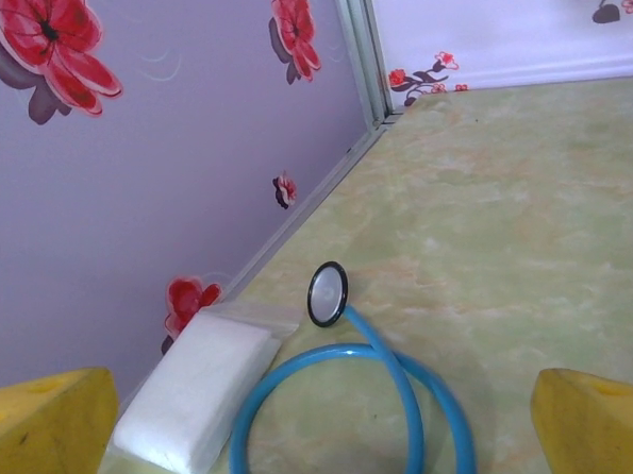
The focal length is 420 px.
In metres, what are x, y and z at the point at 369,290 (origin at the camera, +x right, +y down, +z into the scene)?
(0.039, 0.039, 0.308)

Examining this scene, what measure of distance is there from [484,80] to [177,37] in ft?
1.262

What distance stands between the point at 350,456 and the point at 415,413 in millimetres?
40

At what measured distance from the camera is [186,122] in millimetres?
380

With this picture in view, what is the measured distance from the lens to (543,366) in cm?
22.2

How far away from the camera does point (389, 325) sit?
276 millimetres

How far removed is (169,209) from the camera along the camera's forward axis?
37.6 centimetres

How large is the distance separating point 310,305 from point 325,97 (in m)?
0.334

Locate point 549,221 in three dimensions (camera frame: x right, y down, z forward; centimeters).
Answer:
(17.3, -1.2, 30.8)

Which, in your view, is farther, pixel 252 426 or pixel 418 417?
pixel 252 426

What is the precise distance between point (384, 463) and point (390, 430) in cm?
1.7

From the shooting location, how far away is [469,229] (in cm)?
32.9

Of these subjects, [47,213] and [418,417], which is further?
[47,213]

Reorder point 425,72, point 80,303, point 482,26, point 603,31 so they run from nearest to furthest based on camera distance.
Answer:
point 80,303
point 603,31
point 482,26
point 425,72

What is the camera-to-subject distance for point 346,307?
0.280 metres

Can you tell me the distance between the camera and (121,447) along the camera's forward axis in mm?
246

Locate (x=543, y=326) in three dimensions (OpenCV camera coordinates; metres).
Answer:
(0.132, 0.052, 0.241)

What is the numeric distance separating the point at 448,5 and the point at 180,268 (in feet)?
1.449

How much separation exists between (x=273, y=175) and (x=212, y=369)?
0.269 metres

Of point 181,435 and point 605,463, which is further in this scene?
point 181,435

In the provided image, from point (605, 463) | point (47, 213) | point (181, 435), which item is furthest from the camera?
point (47, 213)

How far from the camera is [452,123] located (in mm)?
484

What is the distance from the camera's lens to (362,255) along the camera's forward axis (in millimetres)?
343
